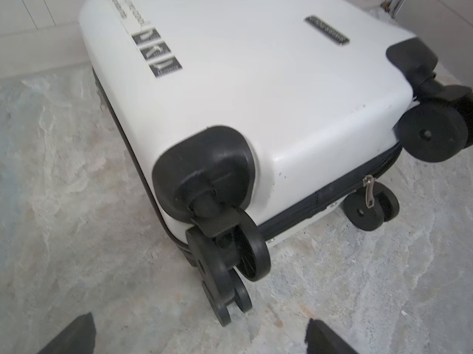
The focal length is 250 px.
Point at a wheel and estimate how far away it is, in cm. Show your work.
Location: (429, 127)
Edges: (418, 105), (448, 158)
Span in pixels = sqrt((448 - 418)**2 + (158 - 105)**2) = 61 px
Actual span ~ 5.5 cm
Distance = focal length * actual span / span in pixels = 250 * 5.5 / 61 = 22.5 cm
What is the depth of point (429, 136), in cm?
24.8
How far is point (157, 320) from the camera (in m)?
0.343
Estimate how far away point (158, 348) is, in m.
0.328
